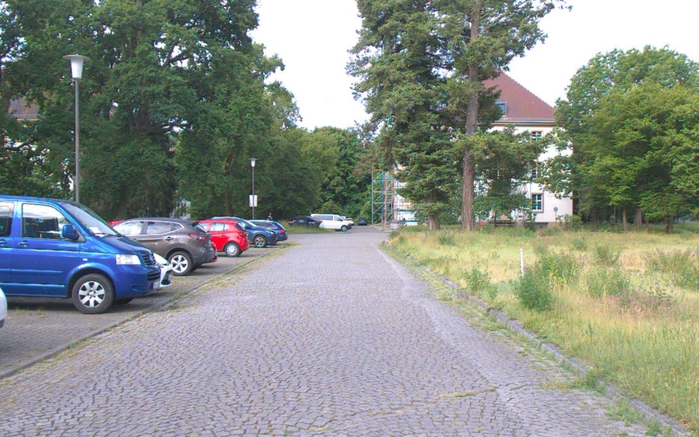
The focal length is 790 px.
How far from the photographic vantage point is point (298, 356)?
890cm

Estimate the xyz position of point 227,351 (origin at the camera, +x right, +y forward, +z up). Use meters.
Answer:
(-1.43, 9.41, -1.49)

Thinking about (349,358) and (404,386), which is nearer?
(404,386)

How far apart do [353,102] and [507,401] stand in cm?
5516

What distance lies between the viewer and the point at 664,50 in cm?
7666

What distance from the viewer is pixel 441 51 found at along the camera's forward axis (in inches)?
2272

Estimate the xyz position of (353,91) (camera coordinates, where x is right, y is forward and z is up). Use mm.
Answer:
(283, 60533, 9271)

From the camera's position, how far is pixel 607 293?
37.0ft

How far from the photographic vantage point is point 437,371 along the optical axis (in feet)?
26.5

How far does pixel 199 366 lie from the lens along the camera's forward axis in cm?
848

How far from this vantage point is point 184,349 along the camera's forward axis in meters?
9.71

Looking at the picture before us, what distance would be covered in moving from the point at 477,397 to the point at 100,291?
8.83m

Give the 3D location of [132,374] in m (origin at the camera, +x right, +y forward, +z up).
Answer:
(-2.21, 8.22, -1.52)

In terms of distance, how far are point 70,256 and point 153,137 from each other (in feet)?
178

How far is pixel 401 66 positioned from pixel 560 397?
4906 cm

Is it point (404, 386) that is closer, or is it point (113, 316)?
point (404, 386)

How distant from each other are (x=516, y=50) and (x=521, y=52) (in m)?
0.48

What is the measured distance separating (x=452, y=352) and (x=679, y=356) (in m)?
2.76

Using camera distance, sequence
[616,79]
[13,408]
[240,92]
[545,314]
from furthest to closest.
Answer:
[616,79] > [240,92] > [545,314] > [13,408]

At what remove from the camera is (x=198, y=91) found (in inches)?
2857

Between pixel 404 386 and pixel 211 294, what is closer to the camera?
pixel 404 386

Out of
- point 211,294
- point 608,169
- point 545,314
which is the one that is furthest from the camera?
point 608,169

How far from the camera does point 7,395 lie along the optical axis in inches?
300
